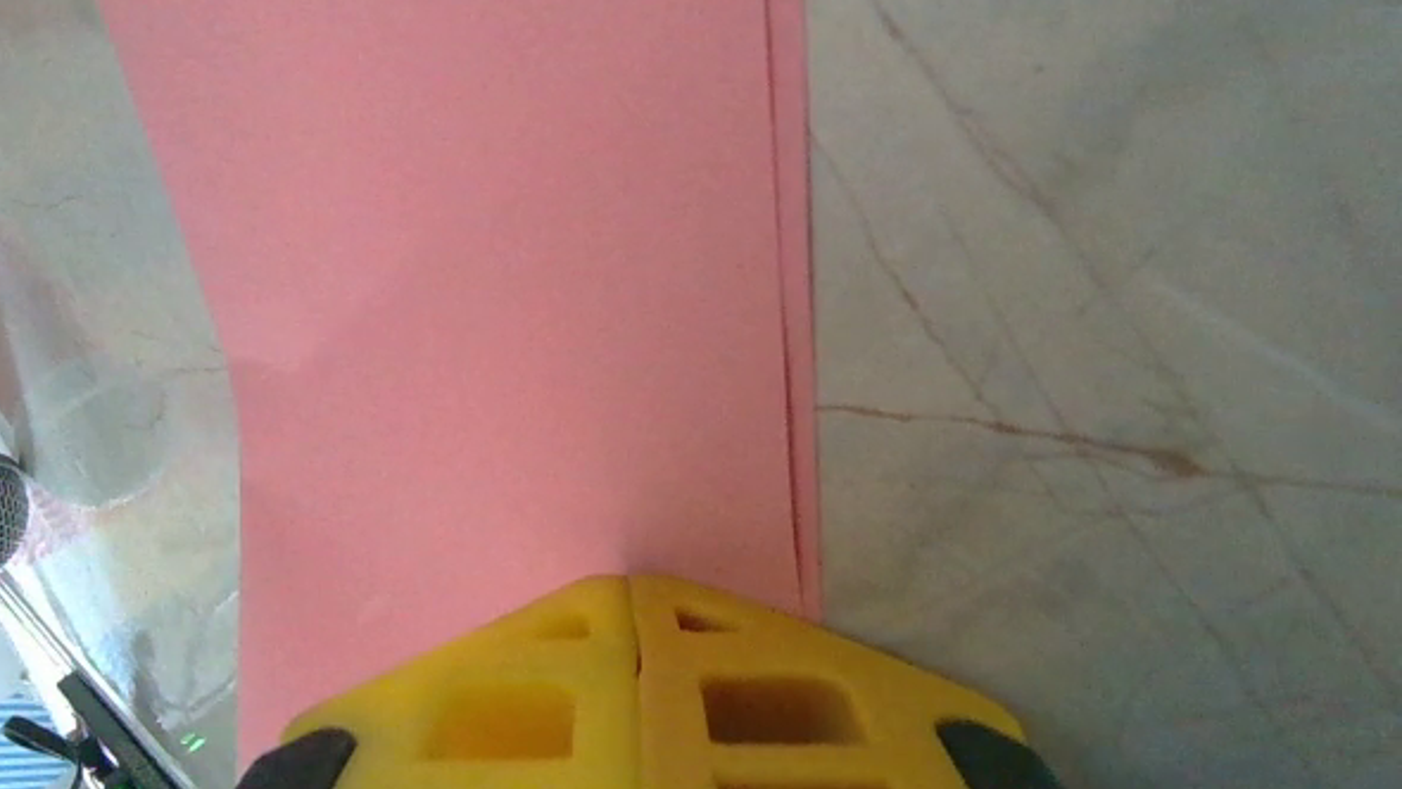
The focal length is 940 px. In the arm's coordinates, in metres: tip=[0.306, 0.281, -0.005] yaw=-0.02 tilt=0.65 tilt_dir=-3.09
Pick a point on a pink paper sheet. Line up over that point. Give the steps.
Pink paper sheet: at (459, 43)
Where the gripper would land: (645, 626)
Offset right in the image ≈ -0.012 m
Offset up in the image ≈ 0.058 m
Image right, in the arm's axes = (cos(yaw), sin(yaw)) = (cos(-0.02), sin(-0.02)) = (1.000, -0.020)
Image up, in the arm's axes = (-sin(yaw), cos(yaw)) = (0.020, 1.000)
Move = offset right · image right + offset up · image up = -0.012 · (1.000, -0.020) + 0.058 · (0.020, 1.000) = (-0.011, 0.058) m
Goal = tip + move = (0.306, 0.281) + (-0.011, 0.058) = (0.295, 0.339) m
Length of the move = √((-0.011)² + 0.058²) = 0.059 m
Lined up before the move (within 0.02 m)? 0.059 ≥ 0.02, so no
